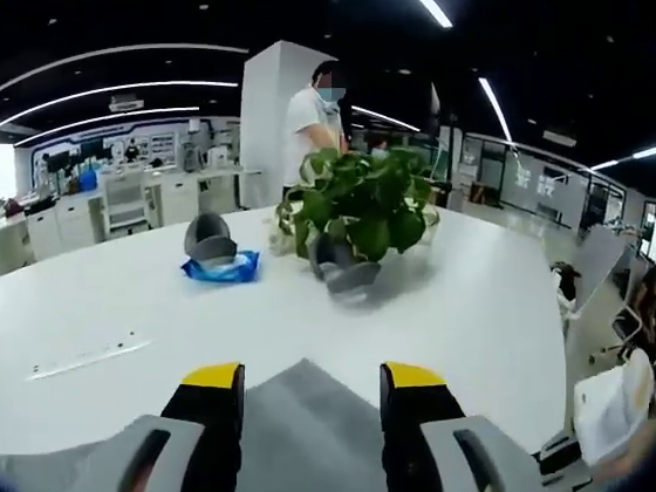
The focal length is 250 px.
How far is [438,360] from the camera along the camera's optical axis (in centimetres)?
32.2

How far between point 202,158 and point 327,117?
7.832 ft

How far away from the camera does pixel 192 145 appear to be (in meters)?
2.747

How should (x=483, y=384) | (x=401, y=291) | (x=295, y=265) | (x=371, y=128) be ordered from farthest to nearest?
(x=371, y=128)
(x=295, y=265)
(x=401, y=291)
(x=483, y=384)

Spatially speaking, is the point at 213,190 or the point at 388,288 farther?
the point at 213,190

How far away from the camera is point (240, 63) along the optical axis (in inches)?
134.63

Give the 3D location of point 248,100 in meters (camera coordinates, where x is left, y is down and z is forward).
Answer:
(1.174, -2.206, 3.147)

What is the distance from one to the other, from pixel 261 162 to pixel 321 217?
2870 millimetres

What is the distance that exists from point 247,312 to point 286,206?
275mm

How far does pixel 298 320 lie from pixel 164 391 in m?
0.244

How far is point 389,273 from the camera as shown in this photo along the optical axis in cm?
58.5

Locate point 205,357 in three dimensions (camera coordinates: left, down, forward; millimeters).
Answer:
(171, 156, 292)

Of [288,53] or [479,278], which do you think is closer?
[479,278]

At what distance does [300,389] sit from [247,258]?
0.337 meters

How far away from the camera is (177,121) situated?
15.864 ft

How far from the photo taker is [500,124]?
4464 mm

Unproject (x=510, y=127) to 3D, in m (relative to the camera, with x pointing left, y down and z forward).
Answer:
(-4.509, -2.962, 4.373)

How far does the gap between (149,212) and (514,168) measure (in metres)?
7.805

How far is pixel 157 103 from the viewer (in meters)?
4.217

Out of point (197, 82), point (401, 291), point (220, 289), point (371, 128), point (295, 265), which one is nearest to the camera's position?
point (220, 289)

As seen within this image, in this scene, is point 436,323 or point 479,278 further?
point 479,278

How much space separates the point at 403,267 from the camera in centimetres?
62.4

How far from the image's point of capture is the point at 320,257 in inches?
21.52
